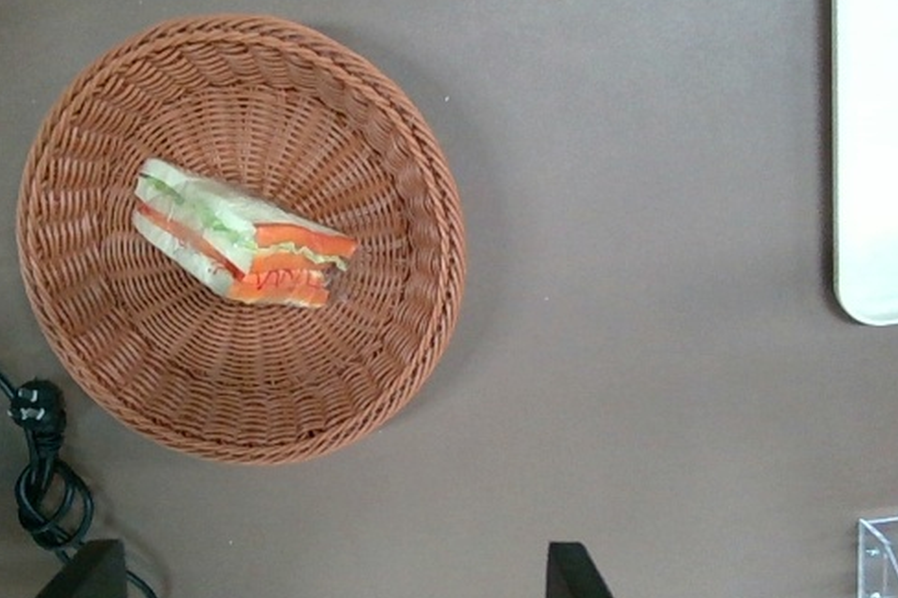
**Checking: how far is the basket from my camera right now in centimetres? Round it.**
about 50 cm

**In the real world, how wide is the basket in centimetres? Round it.**
about 29 cm

